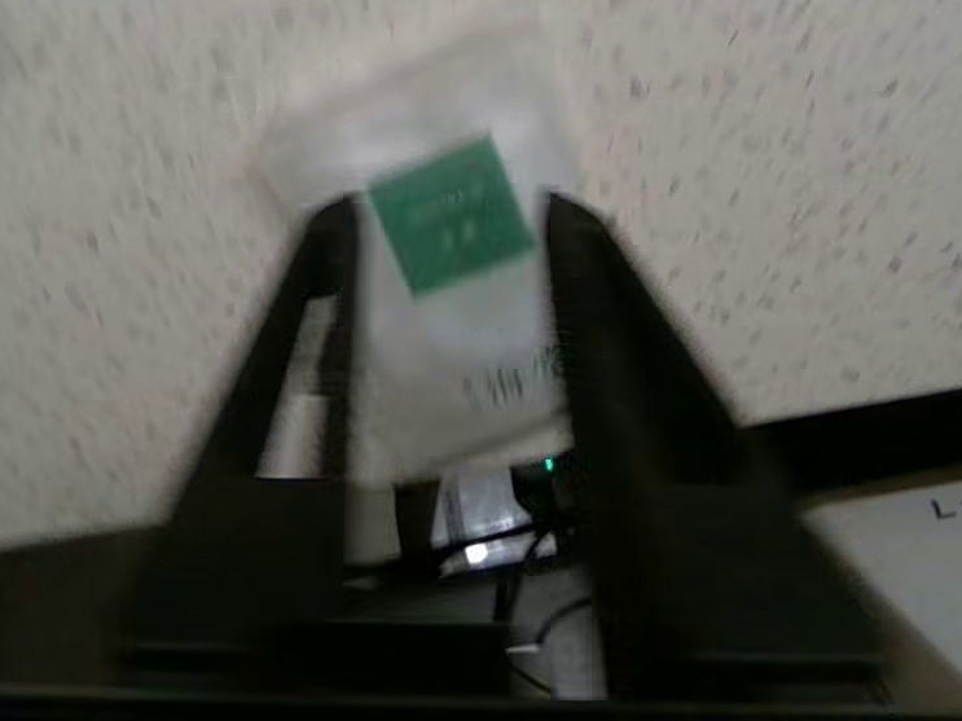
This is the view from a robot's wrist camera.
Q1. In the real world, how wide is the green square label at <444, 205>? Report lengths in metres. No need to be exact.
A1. Just about 0.03 metres.

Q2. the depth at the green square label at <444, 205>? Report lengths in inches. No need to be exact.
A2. The camera is 7 inches from the green square label at <444, 205>.

